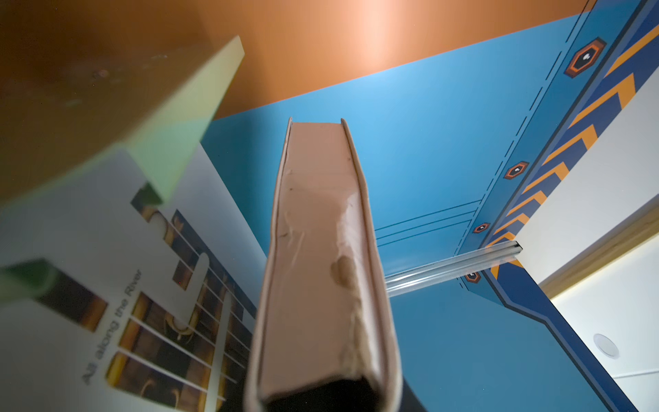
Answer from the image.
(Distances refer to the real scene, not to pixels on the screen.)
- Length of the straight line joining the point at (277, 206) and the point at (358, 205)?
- Roughly 36 millimetres.
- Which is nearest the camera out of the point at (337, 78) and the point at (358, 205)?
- The point at (358, 205) is nearer the lens.
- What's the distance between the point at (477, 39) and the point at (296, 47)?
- It comes to 211 millimetres.
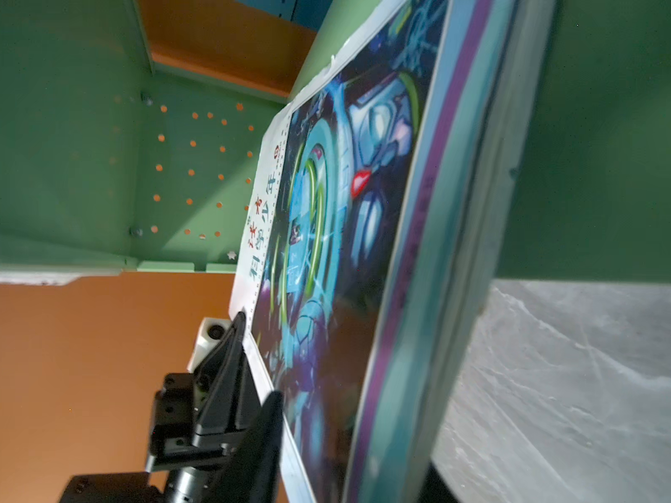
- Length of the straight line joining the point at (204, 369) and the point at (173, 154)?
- Roughly 207 millimetres.
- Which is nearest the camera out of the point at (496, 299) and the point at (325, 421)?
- The point at (325, 421) is nearer the lens.
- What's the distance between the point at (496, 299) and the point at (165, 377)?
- It comes to 282 millimetres.
